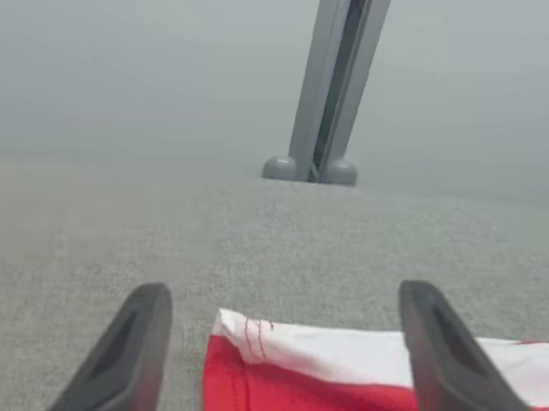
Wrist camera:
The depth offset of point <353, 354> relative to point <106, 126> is -0.426 m.
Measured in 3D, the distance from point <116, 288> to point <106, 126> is 0.411 m.
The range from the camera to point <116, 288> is 0.266 m.
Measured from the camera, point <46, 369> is 0.219 m away.
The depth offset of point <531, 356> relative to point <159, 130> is -0.419 m.
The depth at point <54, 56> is 0.594 m.
